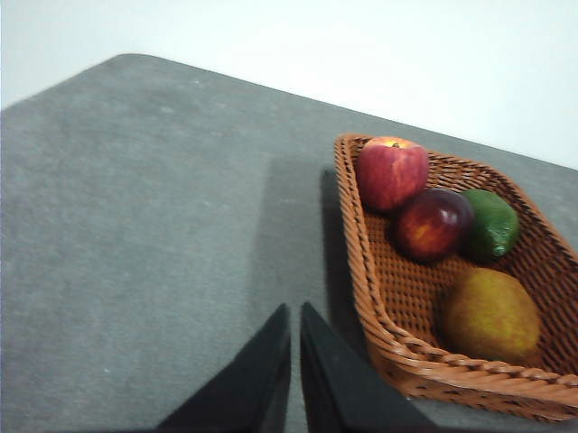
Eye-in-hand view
the wicker basket at pixel (x=379, y=326) depth (from camera): 20.3 cm.
point (x=382, y=247) camera depth: 35.6 cm.
further back: point (x=91, y=200) or point (x=487, y=49): Point (x=487, y=49).
depth reading for point (x=383, y=240): 36.6 cm.
spatial distance point (x=368, y=15) to the wicker basket at pixel (x=379, y=326): 56.4 cm.
point (x=514, y=165) z-depth: 68.7 cm.
